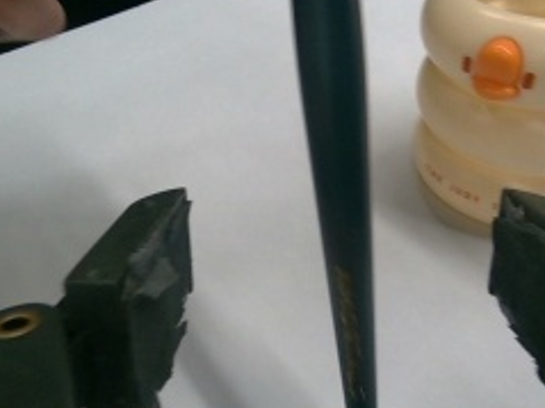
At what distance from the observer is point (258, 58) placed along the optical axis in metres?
0.369

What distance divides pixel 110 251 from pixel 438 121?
0.168 m

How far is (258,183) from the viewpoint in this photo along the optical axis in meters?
0.271

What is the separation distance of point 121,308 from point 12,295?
197mm

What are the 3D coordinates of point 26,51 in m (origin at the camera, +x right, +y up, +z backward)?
(-0.201, 0.125, -0.414)

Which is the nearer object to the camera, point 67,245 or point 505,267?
point 505,267

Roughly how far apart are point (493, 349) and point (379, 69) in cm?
21.3

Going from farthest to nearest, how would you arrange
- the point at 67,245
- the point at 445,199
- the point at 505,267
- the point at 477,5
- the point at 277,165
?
the point at 277,165
the point at 67,245
the point at 445,199
the point at 477,5
the point at 505,267

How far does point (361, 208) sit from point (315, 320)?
0.125m

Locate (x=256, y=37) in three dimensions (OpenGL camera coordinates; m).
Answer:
(-0.012, 0.131, -0.389)

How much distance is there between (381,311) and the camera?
0.671ft

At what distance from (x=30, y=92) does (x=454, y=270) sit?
31.8 centimetres

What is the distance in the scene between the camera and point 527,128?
0.594 ft

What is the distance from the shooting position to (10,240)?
0.264m

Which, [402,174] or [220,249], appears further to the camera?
[402,174]

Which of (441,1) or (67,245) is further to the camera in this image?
(67,245)

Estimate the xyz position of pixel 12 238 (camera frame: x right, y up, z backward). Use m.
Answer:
(-0.136, -0.018, -0.266)

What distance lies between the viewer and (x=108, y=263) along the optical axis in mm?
76

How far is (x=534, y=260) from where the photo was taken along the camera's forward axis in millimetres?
82

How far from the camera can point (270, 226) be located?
0.811 feet

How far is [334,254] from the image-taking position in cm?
9.5

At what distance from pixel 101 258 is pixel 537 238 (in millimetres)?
71

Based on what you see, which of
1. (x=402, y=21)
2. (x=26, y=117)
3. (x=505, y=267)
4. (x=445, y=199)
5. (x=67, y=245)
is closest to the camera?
(x=505, y=267)
